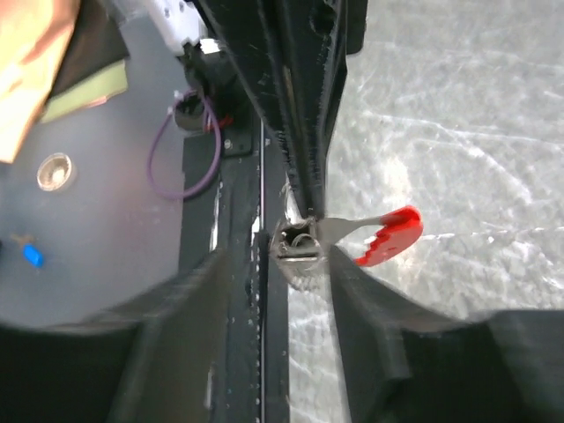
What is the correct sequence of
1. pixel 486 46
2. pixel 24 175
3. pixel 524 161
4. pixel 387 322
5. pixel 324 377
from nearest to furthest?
1. pixel 387 322
2. pixel 324 377
3. pixel 524 161
4. pixel 486 46
5. pixel 24 175

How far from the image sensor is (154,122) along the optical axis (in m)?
0.59

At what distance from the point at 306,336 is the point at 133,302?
367 millimetres

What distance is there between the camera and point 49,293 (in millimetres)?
513

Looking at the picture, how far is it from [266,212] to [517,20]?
47.9 cm

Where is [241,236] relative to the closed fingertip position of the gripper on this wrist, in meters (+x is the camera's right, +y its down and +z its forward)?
(-0.060, 0.019, 0.336)

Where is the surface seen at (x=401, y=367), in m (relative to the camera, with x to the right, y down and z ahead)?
(0.017, 0.024, 0.052)

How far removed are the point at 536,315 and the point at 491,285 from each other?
434mm

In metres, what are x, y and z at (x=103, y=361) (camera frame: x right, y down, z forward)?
(-0.028, 0.023, 0.051)

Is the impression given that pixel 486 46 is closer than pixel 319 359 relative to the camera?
No

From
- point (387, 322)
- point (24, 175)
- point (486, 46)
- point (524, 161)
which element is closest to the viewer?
point (387, 322)

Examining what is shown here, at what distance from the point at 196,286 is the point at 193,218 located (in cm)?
42.5

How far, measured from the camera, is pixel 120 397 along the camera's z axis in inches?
2.39

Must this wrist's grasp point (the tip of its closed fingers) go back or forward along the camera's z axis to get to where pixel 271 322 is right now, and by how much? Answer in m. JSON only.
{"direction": "forward", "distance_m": 0.291}

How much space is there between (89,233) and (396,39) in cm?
57.4

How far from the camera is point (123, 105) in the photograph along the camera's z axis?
24.17 inches

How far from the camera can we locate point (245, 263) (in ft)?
1.54

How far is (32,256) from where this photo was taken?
53.4 centimetres

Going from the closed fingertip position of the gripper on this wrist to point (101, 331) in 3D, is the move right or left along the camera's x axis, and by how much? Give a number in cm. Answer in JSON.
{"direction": "left", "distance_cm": 2.5}

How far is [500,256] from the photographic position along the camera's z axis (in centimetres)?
41.2

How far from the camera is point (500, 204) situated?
0.43 m

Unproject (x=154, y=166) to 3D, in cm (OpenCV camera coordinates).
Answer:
(-21.5, -7.0, 55.4)

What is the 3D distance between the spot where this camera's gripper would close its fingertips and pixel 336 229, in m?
0.04

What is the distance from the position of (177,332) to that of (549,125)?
1.791 ft

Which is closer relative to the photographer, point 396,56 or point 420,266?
point 420,266

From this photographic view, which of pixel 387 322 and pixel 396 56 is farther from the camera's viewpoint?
pixel 396 56

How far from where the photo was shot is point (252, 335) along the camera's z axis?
0.44 m
